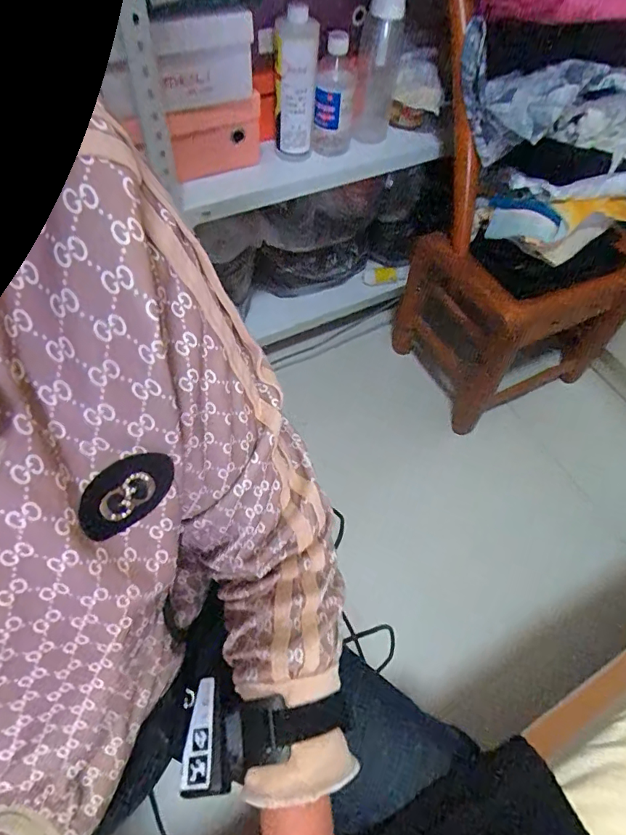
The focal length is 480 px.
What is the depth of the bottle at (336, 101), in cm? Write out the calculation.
Edge pixels: (340, 29), (329, 157)
Real span ≈ 19.8 cm
Span in pixels = √((340 - 329)² + (157 - 29)²) = 128 px
Distance from the camera = focal length · real span / span in pixels = 480 · 19.8 / 128 = 74.2 cm
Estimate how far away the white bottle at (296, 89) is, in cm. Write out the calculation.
Edge pixels: (296, 2), (296, 158)
Real span ≈ 23.0 cm
Span in pixels = 158 - 2 = 156 px
Distance from the camera = focal length · real span / span in pixels = 480 · 23.0 / 156 = 70.8 cm
